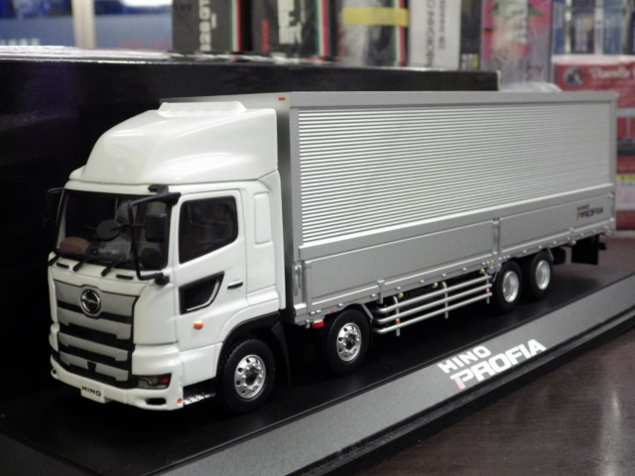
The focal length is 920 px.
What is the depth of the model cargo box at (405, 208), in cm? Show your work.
Opposite edges: (237, 99), (618, 96)
Actual size ~ 15.2 cm
Size in pixels = sqrt((618 - 237)**2 + (99 - 96)**2) = 381 px
Depth = focal length * actual size / size in pixels = 920 * 15.2 / 381 = 36.7 cm
